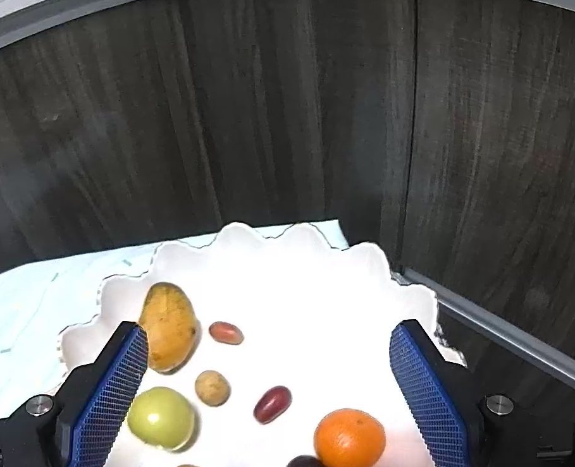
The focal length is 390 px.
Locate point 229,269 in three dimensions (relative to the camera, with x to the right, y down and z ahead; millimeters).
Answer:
(-51, 32, 342)

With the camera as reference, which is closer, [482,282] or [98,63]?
[482,282]

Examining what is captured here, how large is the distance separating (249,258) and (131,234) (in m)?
0.355

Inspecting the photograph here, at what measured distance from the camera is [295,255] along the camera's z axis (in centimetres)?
33.4

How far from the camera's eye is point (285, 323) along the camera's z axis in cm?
33.0

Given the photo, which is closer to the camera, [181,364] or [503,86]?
[503,86]

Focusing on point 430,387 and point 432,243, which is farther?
point 432,243

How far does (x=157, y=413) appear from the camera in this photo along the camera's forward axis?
0.228 metres

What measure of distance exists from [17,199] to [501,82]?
0.579 meters

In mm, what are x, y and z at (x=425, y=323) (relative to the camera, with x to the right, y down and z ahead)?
(97, 63, 257)

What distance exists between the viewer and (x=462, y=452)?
0.066 meters

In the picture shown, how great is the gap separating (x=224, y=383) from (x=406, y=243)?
0.251 metres

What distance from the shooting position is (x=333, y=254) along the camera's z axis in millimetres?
321

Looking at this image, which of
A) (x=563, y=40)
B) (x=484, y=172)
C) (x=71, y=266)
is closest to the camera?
(x=563, y=40)

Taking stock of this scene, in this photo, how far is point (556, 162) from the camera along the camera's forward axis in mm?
245

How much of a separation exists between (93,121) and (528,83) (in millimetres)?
522

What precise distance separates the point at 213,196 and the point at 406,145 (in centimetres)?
43.8

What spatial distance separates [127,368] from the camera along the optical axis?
9.5 cm

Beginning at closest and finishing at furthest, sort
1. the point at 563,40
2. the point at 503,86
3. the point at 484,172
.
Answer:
the point at 563,40 → the point at 503,86 → the point at 484,172

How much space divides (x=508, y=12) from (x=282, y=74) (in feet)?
0.873

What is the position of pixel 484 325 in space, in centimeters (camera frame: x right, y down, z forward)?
(21.8, 10.3, 38.5)

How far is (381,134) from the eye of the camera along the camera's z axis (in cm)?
36.7

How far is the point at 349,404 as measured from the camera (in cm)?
26.9
